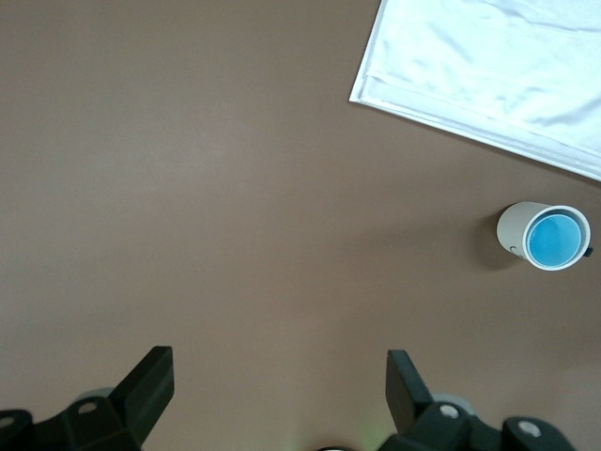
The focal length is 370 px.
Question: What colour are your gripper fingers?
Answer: My gripper fingers are black.

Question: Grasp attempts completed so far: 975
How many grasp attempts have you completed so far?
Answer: I have completed 975 grasp attempts so far.

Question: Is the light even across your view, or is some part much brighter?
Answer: The light is uneven, with the top right corner looking much brighter than the rest.

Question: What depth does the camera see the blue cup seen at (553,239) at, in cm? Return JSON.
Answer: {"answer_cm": 54.9}

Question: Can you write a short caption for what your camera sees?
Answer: A mug and a piece of cloth rest on a plain surface, with dark gripper fingers at the bottom of the view.

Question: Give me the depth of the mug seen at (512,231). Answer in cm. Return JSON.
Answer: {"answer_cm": 55.2}

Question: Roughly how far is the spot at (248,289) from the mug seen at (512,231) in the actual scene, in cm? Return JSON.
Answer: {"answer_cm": 43.1}

